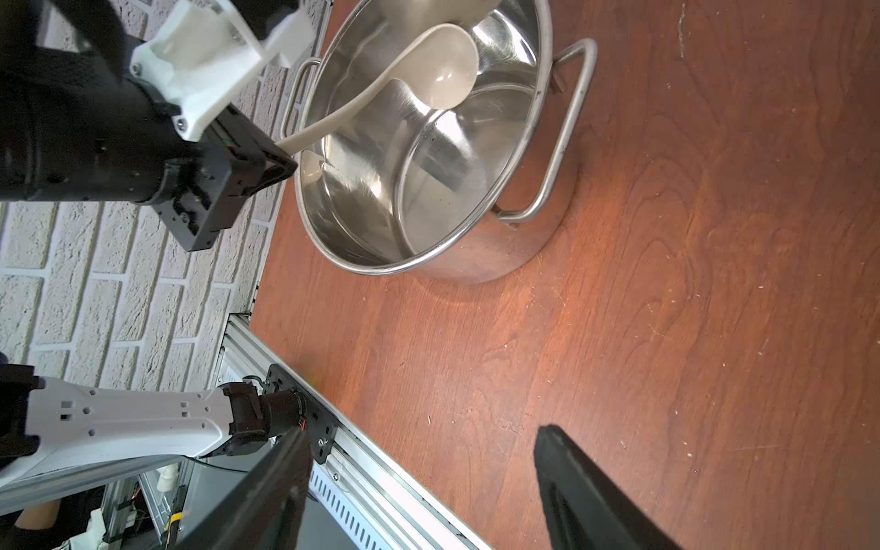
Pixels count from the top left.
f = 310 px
[request] Forward distance along the approach axis, fingertips to the steel pot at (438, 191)?
a) 556 mm
b) 357 mm
[reply] b) 357 mm
[request] how far left or right do the fingers have to go to be in line with the steel pot
[reply] right by 13 mm
